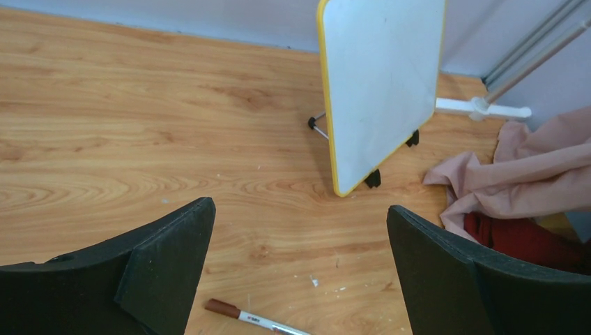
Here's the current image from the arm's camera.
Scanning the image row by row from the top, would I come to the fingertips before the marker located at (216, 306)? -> yes
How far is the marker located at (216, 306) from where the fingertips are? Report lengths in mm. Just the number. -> 267
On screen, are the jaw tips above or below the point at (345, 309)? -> above
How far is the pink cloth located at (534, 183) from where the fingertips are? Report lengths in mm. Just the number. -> 446
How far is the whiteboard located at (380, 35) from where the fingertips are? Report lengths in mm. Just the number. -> 350
